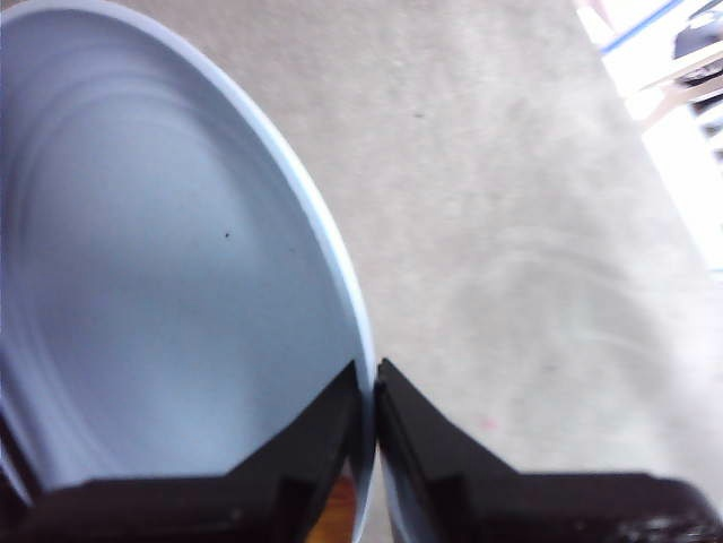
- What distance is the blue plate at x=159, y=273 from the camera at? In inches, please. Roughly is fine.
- I'd say 7 inches.
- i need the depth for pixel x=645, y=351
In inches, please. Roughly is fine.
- That's 21 inches.
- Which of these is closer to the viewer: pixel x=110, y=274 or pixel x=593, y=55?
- Pixel x=110, y=274 is closer.
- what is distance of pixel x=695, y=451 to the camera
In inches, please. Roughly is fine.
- Looks like 21 inches.
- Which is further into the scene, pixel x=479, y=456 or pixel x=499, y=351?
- pixel x=499, y=351
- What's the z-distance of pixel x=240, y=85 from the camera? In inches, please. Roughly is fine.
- Pixel x=240, y=85 sits about 14 inches away.
